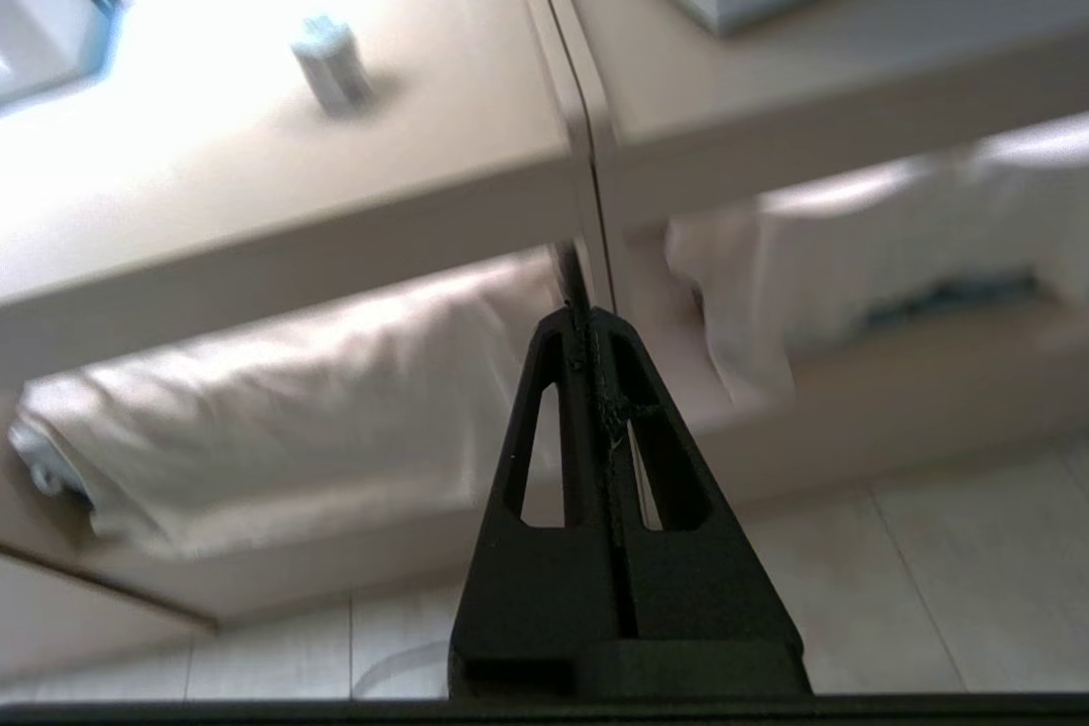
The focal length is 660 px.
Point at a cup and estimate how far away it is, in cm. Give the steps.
Location: (329, 66)
Opposite edges: (306, 77), (357, 51)
Size in pixels = √((357 − 306)² + (77 − 51)²) = 57 px
True size ≈ 4.6 cm
Distance from the camera = focal length × true size ÷ size in pixels = 660 × 4.6 ÷ 57 = 53.3 cm
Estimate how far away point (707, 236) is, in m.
0.828
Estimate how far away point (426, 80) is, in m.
0.548
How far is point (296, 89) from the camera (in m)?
0.585
